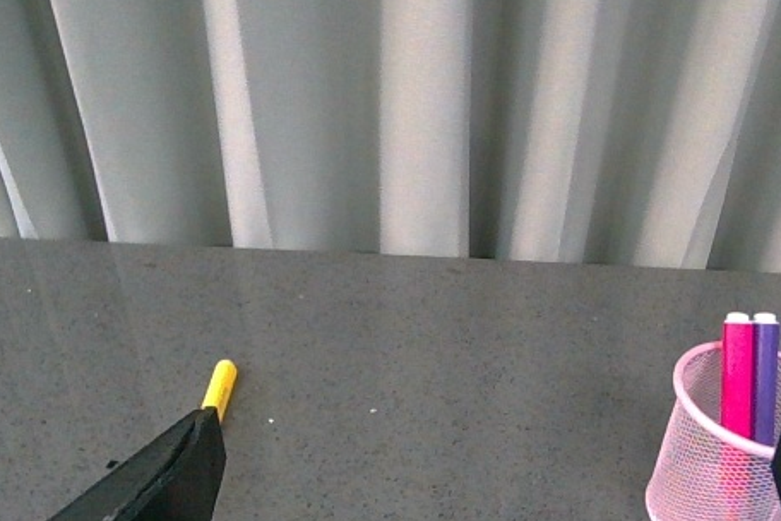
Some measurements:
For alignment with the purple pen at (766,329), what lateral step should the arm take? In millimetres, please. Positive means right.
+168
how much further does the gripper need to advance to be level with the purple pen at (766,329)
In millimetres, please.
222
